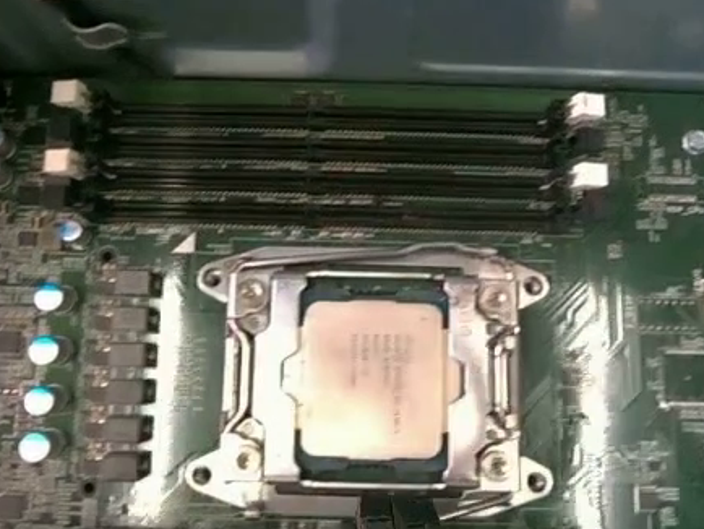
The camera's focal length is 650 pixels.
1. Camera-to-metal-framed socket @ (x=373, y=265) range in millimetres? Just the number.
191
2. Please report the distance between the lens and the green motherboard @ (x=648, y=365). I need it in millimetres. Just the number.
188
3. Report the depth value at the point at (x=120, y=13). I need it in millimetres. Just the number.
177
4. Report the depth value at the point at (x=145, y=223). I need it in millimetres. Just the number.
193
5. Estimate depth: the point at (x=605, y=378). I need it in millimetres. Just the number.
187
